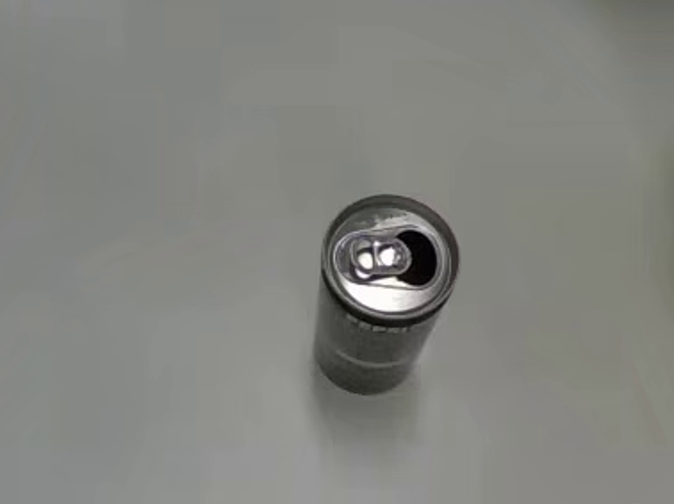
(1) Point to a can.
Solution: (384, 300)
